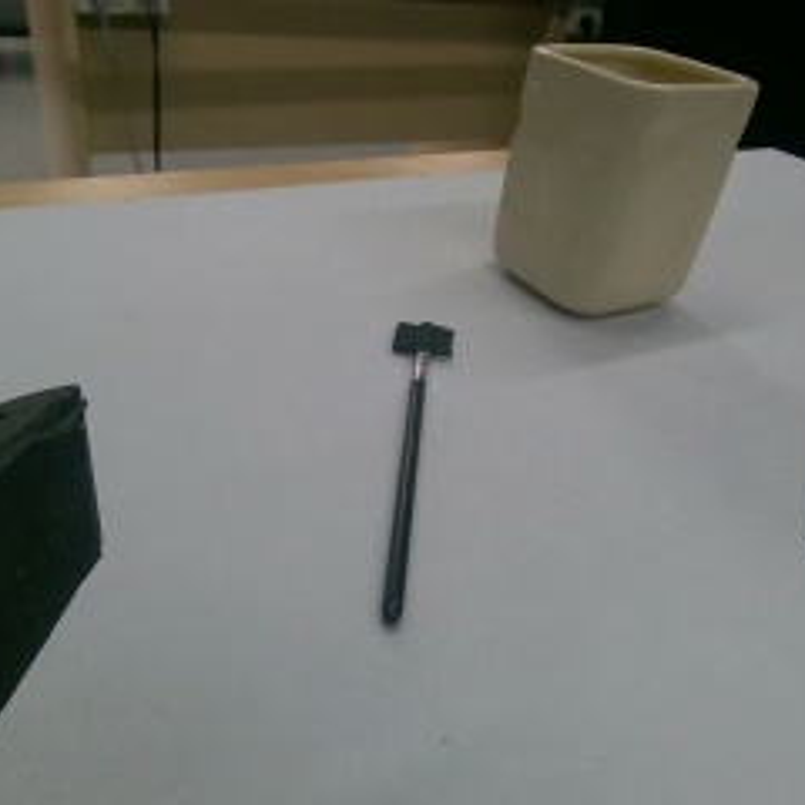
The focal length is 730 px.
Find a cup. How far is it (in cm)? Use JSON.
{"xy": [618, 176], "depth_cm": 30.4}
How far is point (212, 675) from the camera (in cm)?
17.8
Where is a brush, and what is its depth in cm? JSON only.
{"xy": [407, 461], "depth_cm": 24.4}
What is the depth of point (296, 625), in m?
0.192
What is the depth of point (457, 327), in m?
0.331
